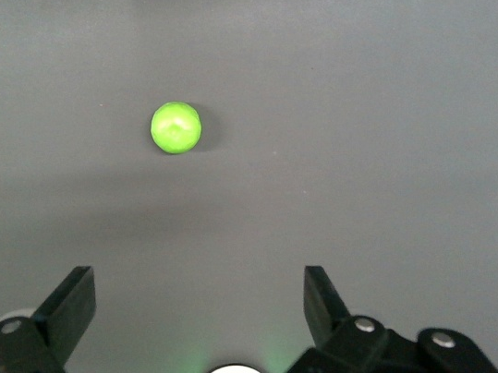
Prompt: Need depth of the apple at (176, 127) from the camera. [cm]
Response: About 51.5 centimeters from the camera.

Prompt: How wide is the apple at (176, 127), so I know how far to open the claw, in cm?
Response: Around 7.5 centimeters, I'd say.

